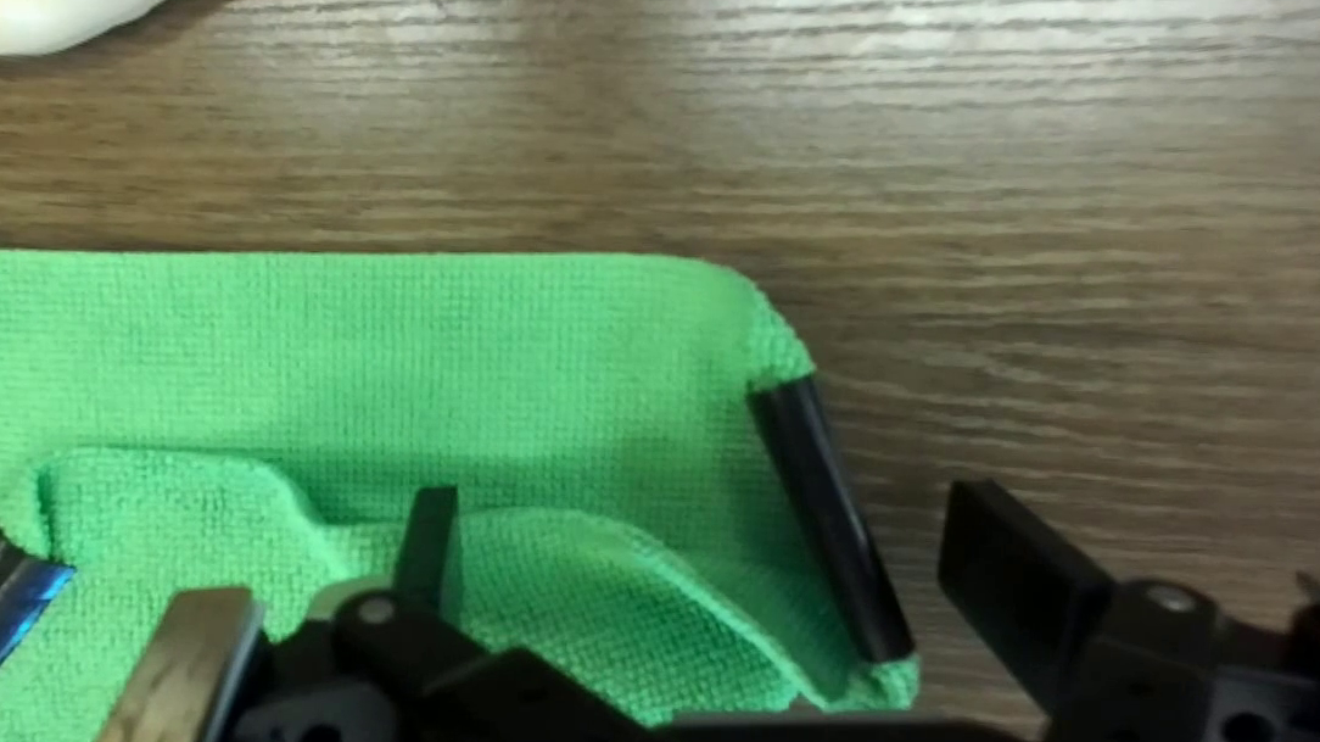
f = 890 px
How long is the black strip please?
The longest side of the black strip is approximately 5.4 cm.
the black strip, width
To fit around the black strip, the fingers should spread 1.1 cm.
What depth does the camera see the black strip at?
Along the camera's viewing axis, the black strip is 16.1 cm out.
